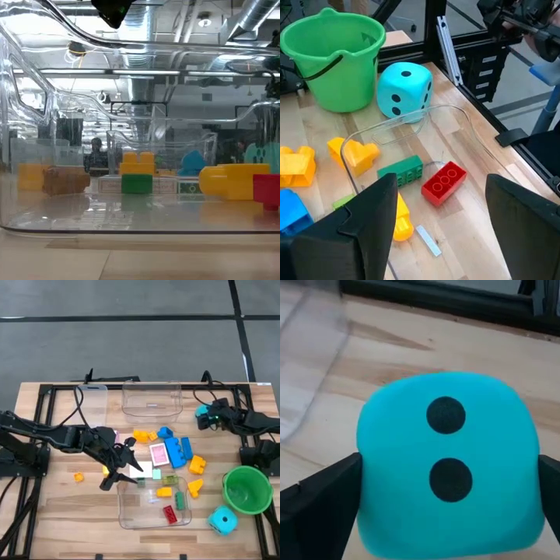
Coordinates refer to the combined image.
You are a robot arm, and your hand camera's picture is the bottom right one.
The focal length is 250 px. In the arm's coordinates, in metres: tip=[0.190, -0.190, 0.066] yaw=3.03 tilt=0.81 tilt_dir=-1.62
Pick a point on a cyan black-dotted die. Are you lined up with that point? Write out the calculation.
Cyan black-dotted die: at (450, 463)
Spot straight below the gripper: (451, 464)
Offset right in the image ≈ -0.001 m
Offset up in the image ≈ -0.001 m
Image right, in the arm's axes = (cos(yaw), sin(yaw)) = (cos(3.03), sin(3.03)) = (-0.994, 0.111)
Image up, in the arm's axes = (-sin(yaw), cos(yaw)) = (-0.111, -0.994)
Move = offset right × image right + offset up × image up = -0.001 × (-0.994, 0.111) + (-0.001) × (-0.111, -0.994) = (0.001, 0.001) m
Target = tip + move = (0.190, -0.190) + (0.001, 0.001) = (0.191, -0.189) m
Distance to move = √(0.001² + 0.001²) = 0.001 m
Lined up (within 0.02 m)? 0.001 < 0.02, so yes
